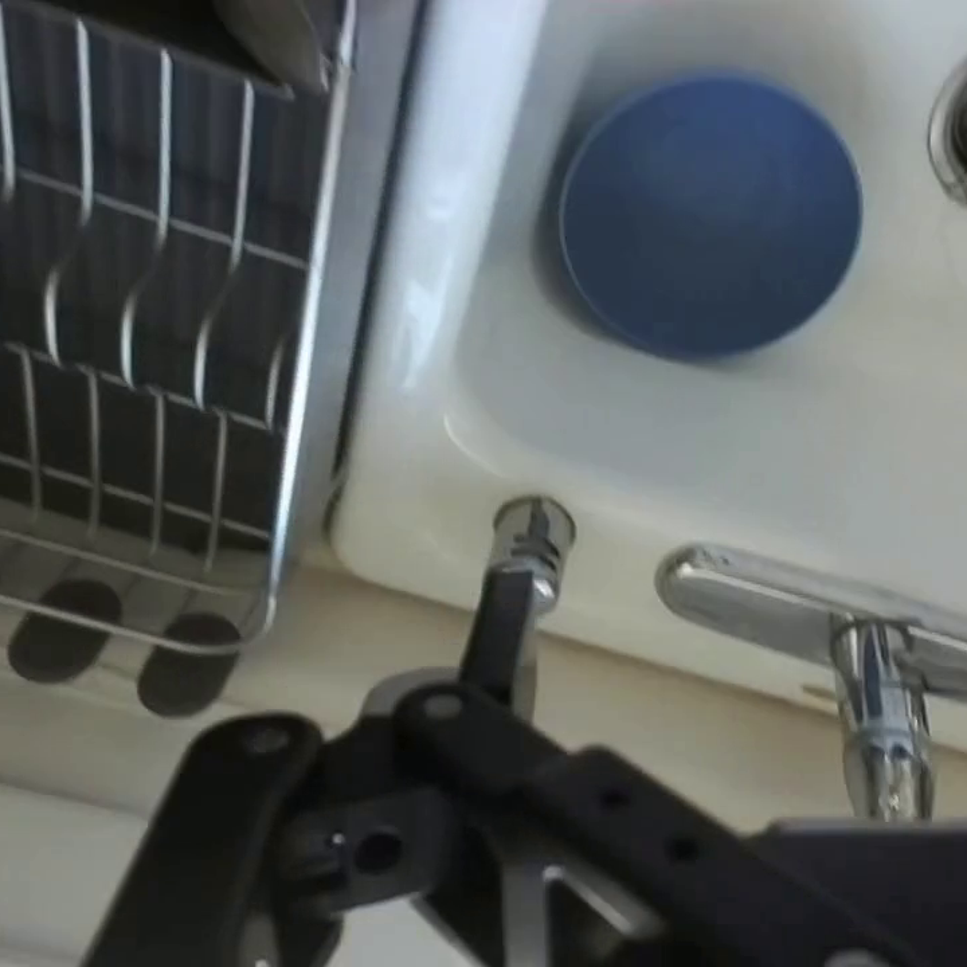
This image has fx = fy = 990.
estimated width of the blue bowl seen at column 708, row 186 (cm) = 16.7
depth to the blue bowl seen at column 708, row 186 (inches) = 21.6
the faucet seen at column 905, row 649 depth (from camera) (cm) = 53.6
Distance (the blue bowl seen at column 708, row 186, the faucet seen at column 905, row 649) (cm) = 27.8
